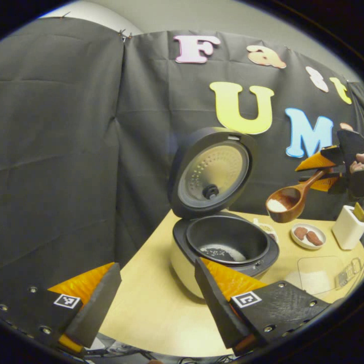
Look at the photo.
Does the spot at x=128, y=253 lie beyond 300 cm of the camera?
no
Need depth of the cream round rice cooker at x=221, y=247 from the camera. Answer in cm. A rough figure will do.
around 47 cm
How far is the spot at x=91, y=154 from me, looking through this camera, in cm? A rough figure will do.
around 70 cm
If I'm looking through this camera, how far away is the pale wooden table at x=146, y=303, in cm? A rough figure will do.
around 28 cm
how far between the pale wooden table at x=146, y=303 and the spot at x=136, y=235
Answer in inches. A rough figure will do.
around 32 in
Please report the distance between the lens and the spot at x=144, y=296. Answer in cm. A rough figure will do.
around 30 cm
